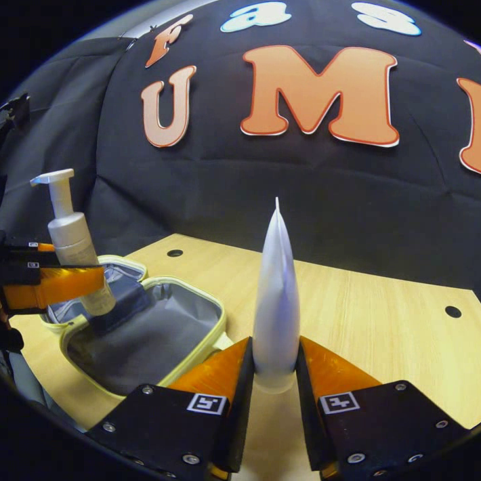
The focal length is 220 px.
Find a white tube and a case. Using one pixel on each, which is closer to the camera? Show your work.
White tube: pixel (275, 293), depth ≈ 9.9 cm
Case: pixel (153, 330), depth ≈ 34.9 cm
Comparison: 9.9 < 34.9
Closer to the camera: white tube
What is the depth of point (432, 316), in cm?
39.6
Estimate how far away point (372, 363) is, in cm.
30.5
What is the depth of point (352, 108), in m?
0.350
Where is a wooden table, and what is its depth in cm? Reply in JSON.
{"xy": [390, 333], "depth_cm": 36.8}
